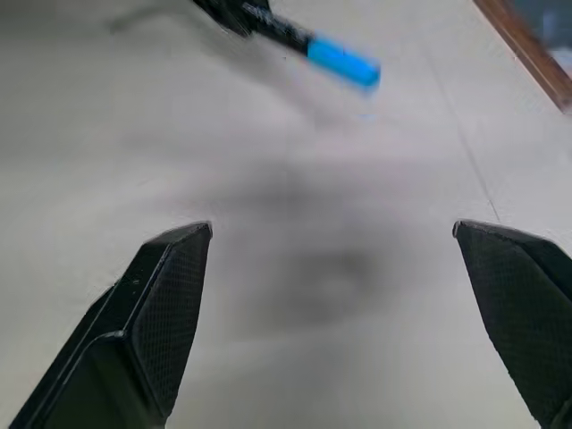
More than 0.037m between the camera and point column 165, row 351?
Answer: yep
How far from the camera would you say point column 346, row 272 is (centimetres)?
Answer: 20.8cm
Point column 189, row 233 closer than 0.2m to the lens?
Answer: yep
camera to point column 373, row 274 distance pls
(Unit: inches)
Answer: 8.3in
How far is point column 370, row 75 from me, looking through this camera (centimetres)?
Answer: 19.2cm
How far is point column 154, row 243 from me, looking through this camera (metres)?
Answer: 0.077m
